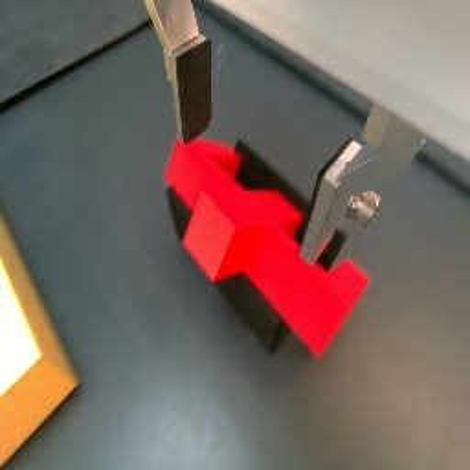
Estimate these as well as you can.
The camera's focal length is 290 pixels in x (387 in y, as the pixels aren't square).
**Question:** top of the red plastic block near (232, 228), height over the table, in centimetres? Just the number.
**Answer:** 9

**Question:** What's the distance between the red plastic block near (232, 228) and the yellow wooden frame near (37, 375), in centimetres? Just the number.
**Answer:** 14

